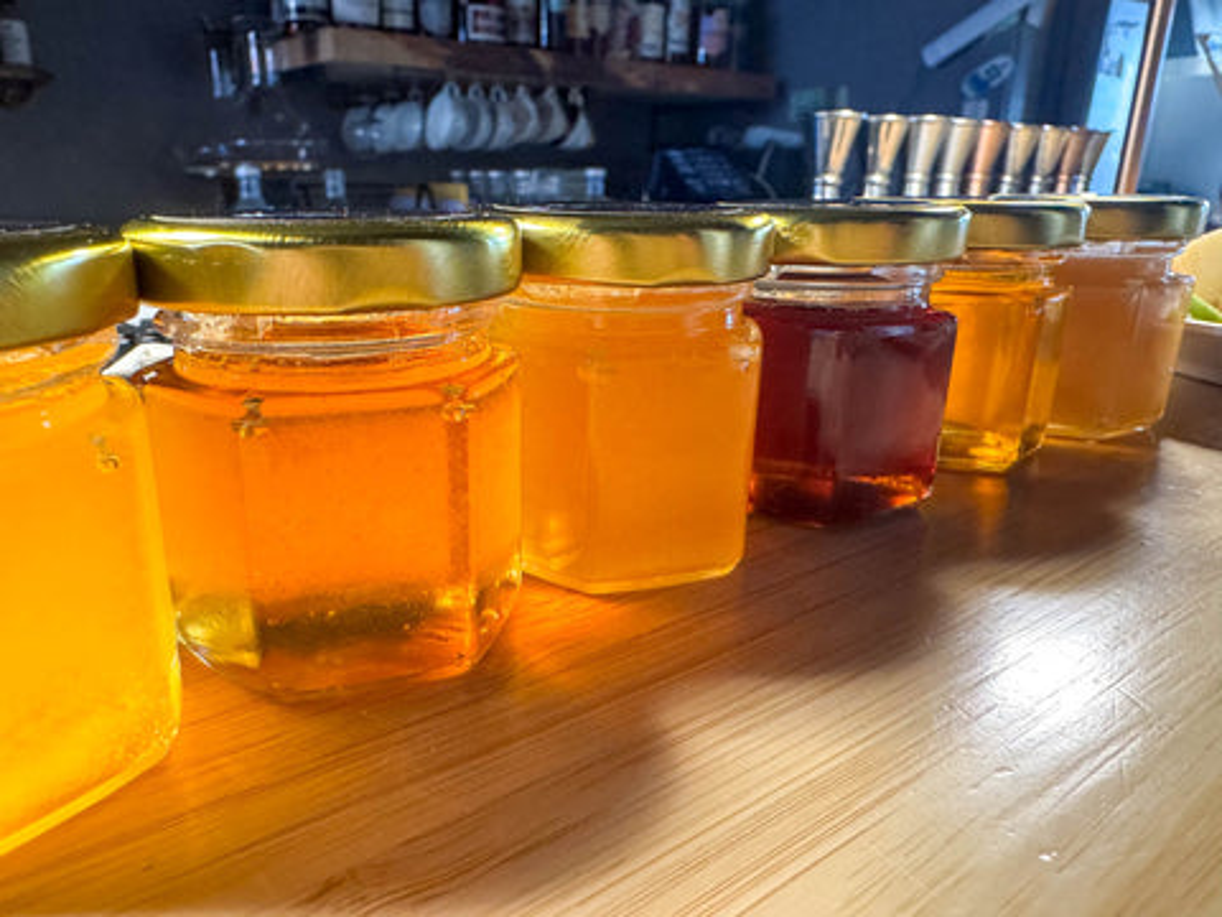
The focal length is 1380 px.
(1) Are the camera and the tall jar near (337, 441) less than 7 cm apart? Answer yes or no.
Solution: No.
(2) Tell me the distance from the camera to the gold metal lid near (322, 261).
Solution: Depth: 14.7 cm.
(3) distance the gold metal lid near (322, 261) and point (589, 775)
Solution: approx 6.4 cm
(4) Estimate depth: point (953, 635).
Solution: Looks like 19.0 cm.
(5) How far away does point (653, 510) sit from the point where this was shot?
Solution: I'd estimate 19.7 cm.
